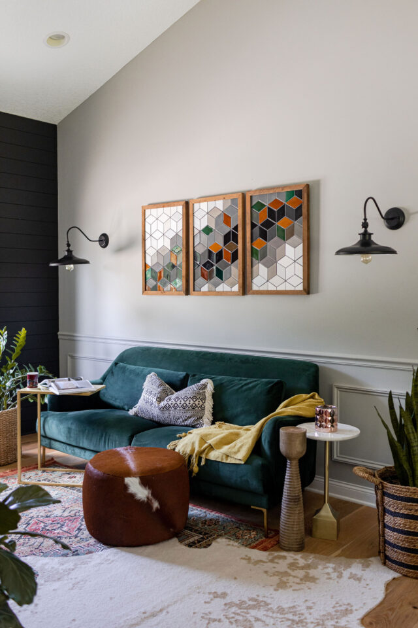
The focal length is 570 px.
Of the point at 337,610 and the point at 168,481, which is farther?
the point at 168,481

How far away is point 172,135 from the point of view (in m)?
4.45

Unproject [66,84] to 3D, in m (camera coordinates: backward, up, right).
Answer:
(-4.84, 1.94, -1.21)

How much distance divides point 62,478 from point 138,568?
4.67ft

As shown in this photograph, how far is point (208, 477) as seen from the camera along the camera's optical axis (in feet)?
10.3

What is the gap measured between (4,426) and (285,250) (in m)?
2.47

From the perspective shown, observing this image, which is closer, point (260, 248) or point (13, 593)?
point (13, 593)

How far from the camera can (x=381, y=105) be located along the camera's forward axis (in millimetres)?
3291

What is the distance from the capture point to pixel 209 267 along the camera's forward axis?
4.21 metres

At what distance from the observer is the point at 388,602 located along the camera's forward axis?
7.66 ft

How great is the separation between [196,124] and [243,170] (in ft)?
2.01

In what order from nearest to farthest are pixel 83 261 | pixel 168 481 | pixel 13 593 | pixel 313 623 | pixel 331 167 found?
pixel 13 593, pixel 313 623, pixel 168 481, pixel 331 167, pixel 83 261

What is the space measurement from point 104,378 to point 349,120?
2.59 m

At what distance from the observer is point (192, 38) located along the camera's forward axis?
4.25 m

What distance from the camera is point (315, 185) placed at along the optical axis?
3.61 m

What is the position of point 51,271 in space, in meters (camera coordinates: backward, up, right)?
(-5.46, 0.41, -1.50)

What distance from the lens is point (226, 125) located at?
408 centimetres

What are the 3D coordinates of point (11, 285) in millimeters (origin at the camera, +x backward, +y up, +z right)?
(-5113, 254, -1769)

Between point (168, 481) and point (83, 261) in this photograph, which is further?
point (83, 261)

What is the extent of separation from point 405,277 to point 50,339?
3.46 m

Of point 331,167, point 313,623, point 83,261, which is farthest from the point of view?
point 83,261

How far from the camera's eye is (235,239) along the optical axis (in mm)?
4023

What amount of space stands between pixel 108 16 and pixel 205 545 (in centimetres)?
360
